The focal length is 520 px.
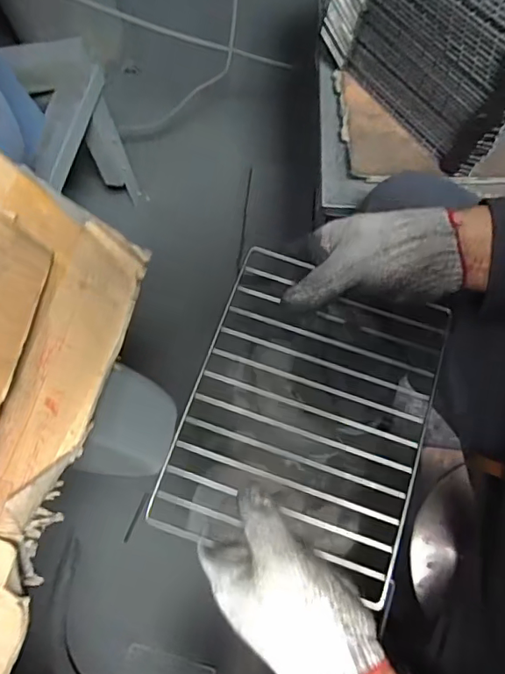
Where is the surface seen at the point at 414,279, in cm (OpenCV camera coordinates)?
(12.6, -4.5, 40.2)

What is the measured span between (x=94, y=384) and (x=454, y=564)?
0.78 m

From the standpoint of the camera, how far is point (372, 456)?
1.335ft

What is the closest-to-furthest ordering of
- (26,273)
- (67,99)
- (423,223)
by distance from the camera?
(26,273) < (423,223) < (67,99)

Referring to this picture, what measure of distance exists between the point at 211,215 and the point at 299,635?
108.2 cm

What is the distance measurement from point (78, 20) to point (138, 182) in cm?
42.3

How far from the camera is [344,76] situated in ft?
2.31

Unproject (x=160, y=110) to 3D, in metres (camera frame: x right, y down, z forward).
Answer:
(-0.260, -0.643, 1.468)

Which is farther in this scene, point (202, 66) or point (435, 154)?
point (202, 66)

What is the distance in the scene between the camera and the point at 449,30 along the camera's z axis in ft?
1.80

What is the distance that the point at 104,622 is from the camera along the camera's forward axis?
88.4cm

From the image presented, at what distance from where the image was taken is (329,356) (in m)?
0.43

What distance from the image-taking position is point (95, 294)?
304mm

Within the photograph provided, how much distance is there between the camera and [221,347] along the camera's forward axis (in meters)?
0.43

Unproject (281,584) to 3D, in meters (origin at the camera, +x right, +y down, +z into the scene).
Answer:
(0.019, 0.159, 0.333)

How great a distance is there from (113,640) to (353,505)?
0.68 metres

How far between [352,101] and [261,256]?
357 mm

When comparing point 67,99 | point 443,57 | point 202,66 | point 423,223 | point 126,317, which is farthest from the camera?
point 202,66

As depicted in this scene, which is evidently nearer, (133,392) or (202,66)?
(133,392)

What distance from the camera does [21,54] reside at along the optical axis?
869mm

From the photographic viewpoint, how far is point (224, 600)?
354mm

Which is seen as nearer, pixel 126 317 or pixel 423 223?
pixel 126 317

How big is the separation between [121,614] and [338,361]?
0.71 m
